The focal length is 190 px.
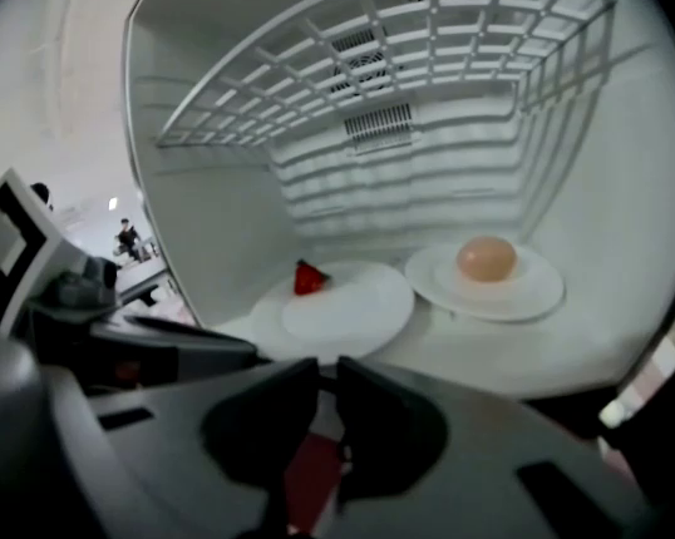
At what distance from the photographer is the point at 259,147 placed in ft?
0.797

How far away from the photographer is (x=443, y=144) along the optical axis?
0.626 ft

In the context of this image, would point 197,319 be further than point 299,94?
Yes

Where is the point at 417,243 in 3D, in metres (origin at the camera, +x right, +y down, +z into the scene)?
(0.115, -0.037, 0.261)

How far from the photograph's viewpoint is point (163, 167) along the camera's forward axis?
0.429 feet

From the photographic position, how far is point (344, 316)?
0.528 ft

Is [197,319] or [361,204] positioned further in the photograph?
[361,204]

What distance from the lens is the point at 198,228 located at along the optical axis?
0.173 m

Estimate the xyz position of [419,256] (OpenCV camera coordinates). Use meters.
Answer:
(0.095, -0.015, 0.210)

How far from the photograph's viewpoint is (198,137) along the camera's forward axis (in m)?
0.149

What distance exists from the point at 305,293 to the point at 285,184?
196mm

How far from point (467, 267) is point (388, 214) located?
13.7cm

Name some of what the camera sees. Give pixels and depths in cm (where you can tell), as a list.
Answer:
- wire shelf (397,65)
- pale egg (487,258): 14.1 cm

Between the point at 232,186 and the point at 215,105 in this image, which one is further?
the point at 232,186

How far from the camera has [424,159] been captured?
0.684 feet

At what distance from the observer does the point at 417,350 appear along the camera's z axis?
12.0 centimetres

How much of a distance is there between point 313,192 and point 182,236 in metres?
0.195

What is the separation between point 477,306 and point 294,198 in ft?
0.942
